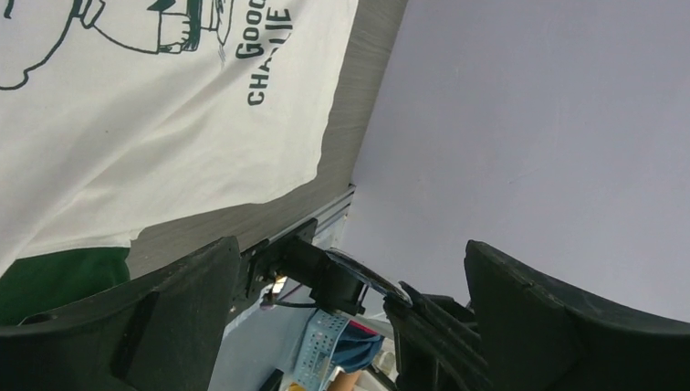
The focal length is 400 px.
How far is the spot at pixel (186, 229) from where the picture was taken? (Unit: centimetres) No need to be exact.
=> about 38 cm
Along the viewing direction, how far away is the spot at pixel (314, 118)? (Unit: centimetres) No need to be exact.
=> about 54 cm
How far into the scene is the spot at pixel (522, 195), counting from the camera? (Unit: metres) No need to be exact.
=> about 0.77 m
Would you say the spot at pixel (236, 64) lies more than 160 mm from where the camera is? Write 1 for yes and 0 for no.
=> 1
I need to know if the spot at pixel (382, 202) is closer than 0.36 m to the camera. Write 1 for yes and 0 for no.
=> 0
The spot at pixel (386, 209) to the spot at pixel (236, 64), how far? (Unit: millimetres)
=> about 588 mm
